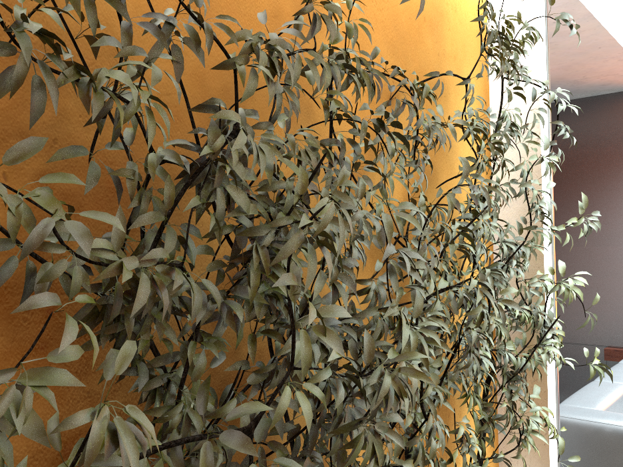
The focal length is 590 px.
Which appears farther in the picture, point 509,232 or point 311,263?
point 509,232

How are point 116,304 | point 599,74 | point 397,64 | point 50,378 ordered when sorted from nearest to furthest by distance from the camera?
point 50,378 → point 116,304 → point 397,64 → point 599,74

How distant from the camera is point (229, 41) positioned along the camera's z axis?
3.74 ft

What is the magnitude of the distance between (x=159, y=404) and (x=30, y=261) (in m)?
0.37

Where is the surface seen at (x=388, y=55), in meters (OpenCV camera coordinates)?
(0.29, -0.68, 2.24)

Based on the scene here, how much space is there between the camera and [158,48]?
113 centimetres

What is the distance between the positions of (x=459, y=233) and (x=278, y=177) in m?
0.71

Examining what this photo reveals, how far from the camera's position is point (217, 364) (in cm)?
137

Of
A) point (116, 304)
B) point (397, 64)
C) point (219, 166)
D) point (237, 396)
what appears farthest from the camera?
point (397, 64)

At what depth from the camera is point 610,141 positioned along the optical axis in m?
5.52

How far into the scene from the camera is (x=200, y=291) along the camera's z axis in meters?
1.11

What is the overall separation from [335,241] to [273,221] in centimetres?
17

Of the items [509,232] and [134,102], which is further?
[509,232]

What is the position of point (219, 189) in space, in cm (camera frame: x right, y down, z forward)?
(-18, -9, 117)

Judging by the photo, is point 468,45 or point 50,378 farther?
point 468,45

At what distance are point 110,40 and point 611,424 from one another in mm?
3053

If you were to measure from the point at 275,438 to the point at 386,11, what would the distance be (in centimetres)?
158

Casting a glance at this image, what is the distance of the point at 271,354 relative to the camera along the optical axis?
158cm

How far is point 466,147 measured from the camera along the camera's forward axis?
2.75 m

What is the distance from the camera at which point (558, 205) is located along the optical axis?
5.82 m

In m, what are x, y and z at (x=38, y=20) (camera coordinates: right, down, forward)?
(-0.56, -0.43, 1.22)

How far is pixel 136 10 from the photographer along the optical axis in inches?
54.9

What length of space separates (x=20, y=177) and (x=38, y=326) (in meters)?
0.30
